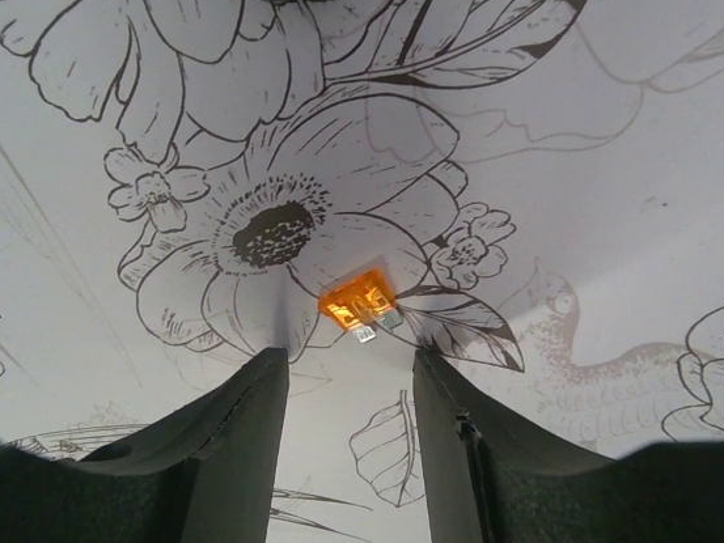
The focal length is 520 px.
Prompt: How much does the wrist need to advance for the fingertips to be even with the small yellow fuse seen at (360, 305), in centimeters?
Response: In the gripper's forward direction, the gap from the tips to the small yellow fuse seen at (360, 305) measures 0.6 cm.

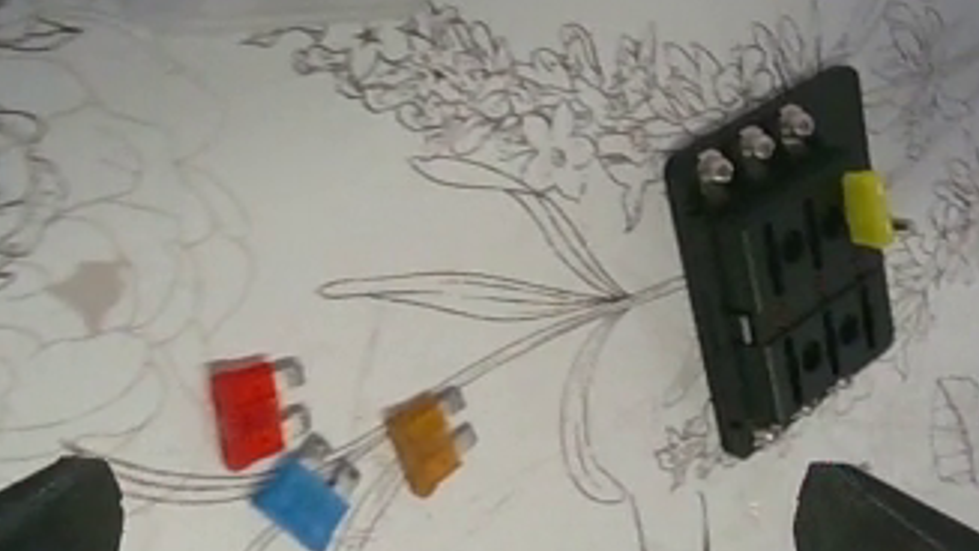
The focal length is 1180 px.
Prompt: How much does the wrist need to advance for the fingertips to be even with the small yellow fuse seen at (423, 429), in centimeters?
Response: In the gripper's forward direction, the gap from the tips to the small yellow fuse seen at (423, 429) measures 6.4 cm.

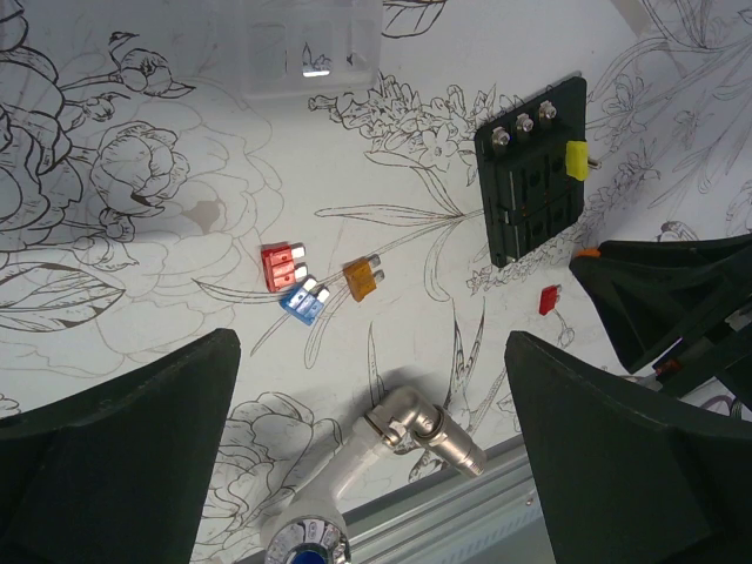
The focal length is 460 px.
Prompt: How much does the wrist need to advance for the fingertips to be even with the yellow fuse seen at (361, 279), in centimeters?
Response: In the gripper's forward direction, the gap from the tips to the yellow fuse seen at (361, 279) measures 6.1 cm.

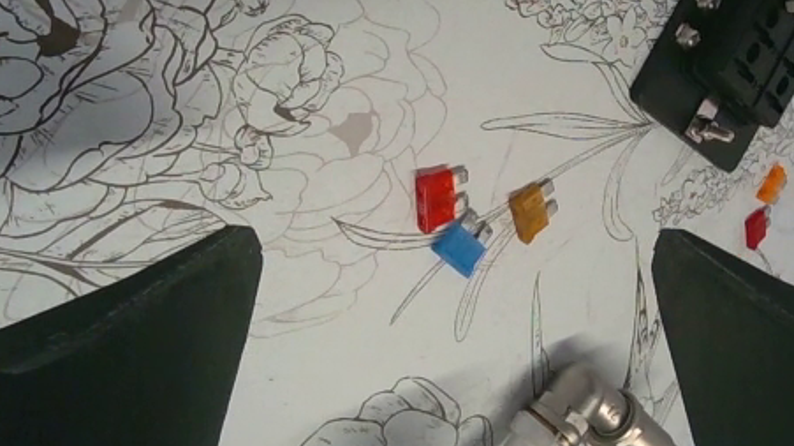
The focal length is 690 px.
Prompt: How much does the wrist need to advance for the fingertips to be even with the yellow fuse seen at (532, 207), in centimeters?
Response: In the gripper's forward direction, the gap from the tips to the yellow fuse seen at (532, 207) measures 6.2 cm.

